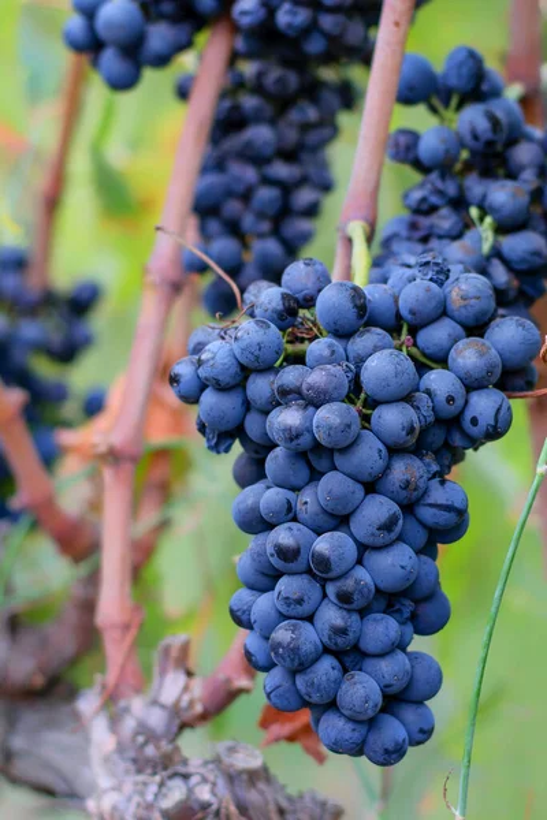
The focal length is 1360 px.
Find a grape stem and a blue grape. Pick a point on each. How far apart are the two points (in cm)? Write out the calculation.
Grape stem: pixel (145, 366), depth ≈ 59.9 cm
Blue grape: pixel (376, 521), depth ≈ 43.7 cm
Gap in the image plane ≈ 10.5 cm
Depth gap = 59.9 - 43.7 = 16.2 cm
Total distance = √(gap in the image plane² + depth gap²) = √(10.5² + 16.2²) = 19.3 cm
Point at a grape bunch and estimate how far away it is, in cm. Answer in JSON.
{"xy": [354, 477], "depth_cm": 44.1}
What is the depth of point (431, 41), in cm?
76.0
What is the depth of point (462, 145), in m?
0.546
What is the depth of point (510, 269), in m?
0.534
